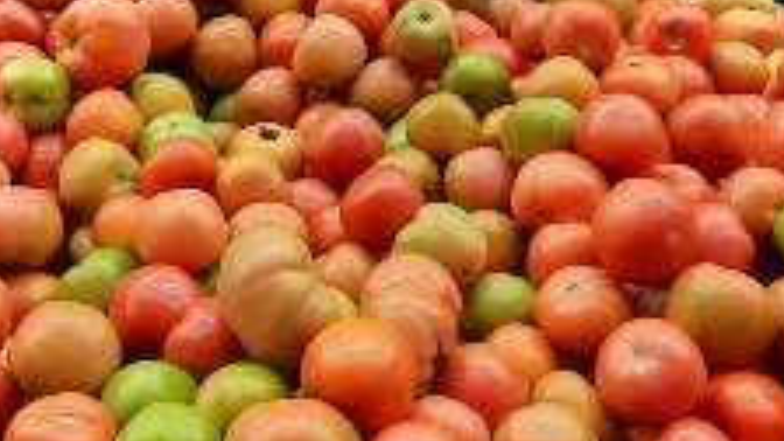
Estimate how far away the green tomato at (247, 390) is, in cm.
160.1
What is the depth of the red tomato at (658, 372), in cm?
166.8
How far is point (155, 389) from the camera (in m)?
1.648
